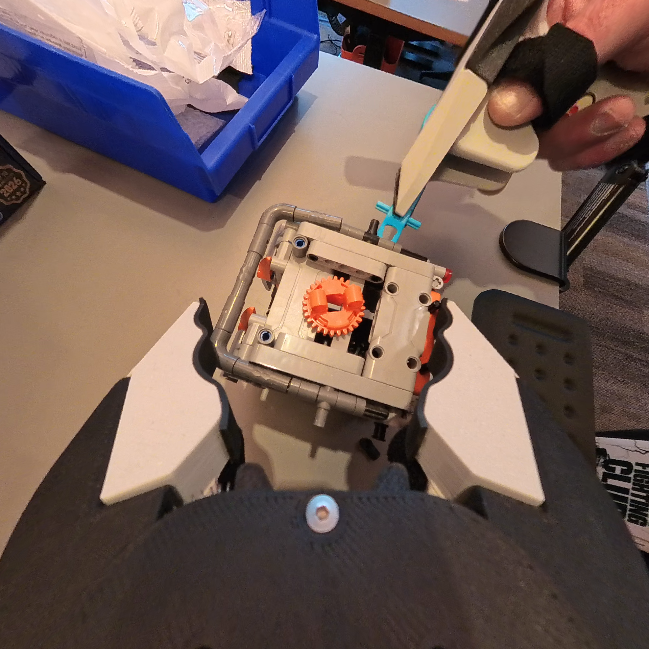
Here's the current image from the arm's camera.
Q: Estimate the distance from the camera to point column 541, row 217. Give it in m. No need to be exact. Reply in plain English.
A: Approximately 0.29m.
Q: Estimate the distance from the camera to point column 611, row 92. Give it in m. No need to be exact. Reply in plain English.
A: Point column 611, row 92 sits about 0.15m away.
Q: Taking 0.7m as the threshold, is point column 396, row 145 beyond it from the camera?
A: no
